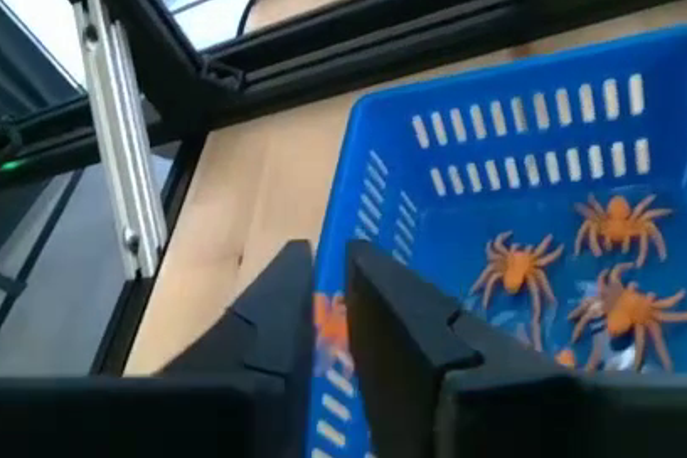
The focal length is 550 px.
[request] If a crop mistakenly cut the part of the blue basket seen at (x=625, y=117) out of the photo, which half was kept, left or right?
[reply] Left
[request] Would a person facing the camera need to reach to their left to get the orange toy spider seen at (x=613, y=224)?
[reply] Yes
[request] In a list sorted by decreasing x-coordinate, would an object exactly at the image centre come before or after the orange toy spider?
[reply] After
[request] Rotating the image by a full turn, which half holds the blue basket seen at (x=625, y=117), right or left?
[reply] Right
